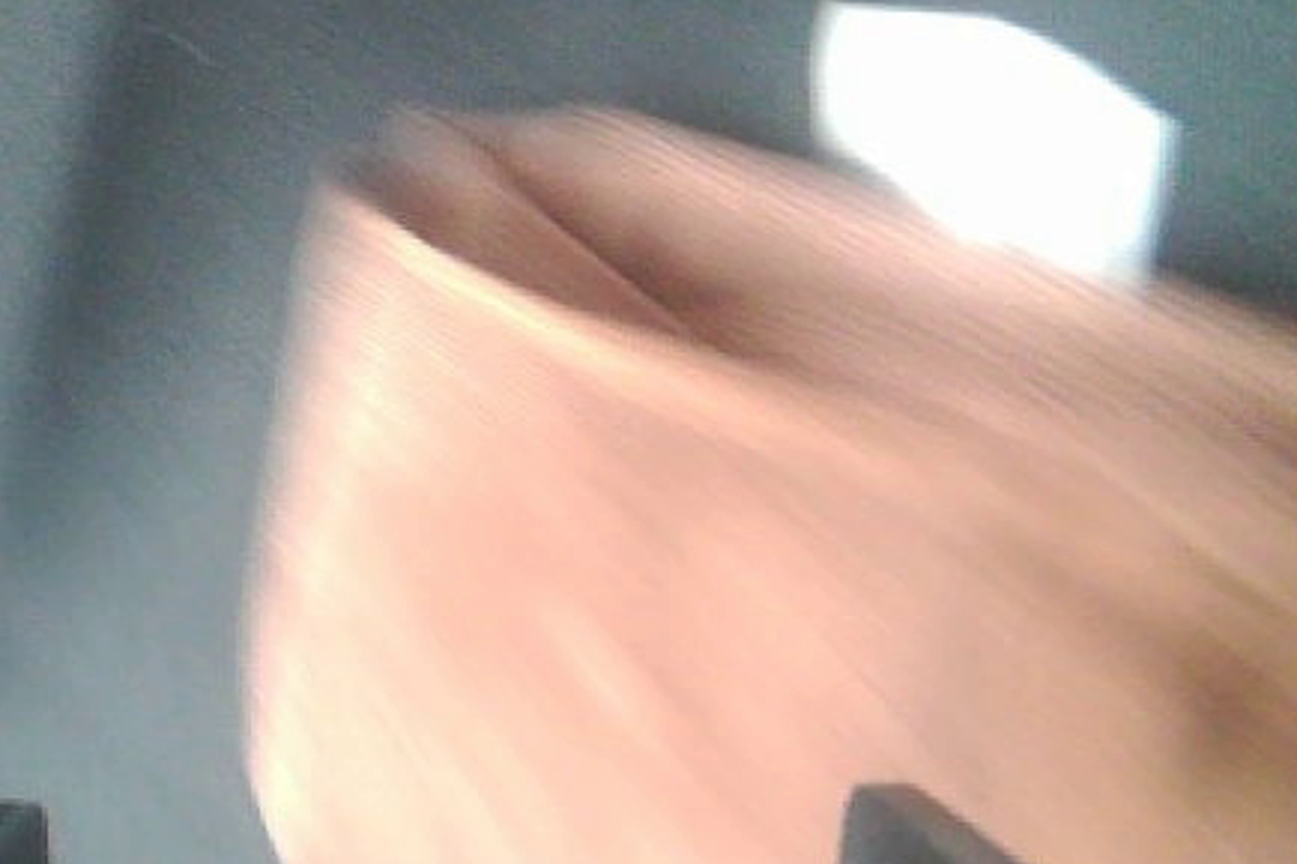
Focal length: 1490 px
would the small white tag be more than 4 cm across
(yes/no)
No

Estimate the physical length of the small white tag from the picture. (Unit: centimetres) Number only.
5.2

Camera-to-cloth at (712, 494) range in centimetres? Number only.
22.7

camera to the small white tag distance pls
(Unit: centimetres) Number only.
19.9

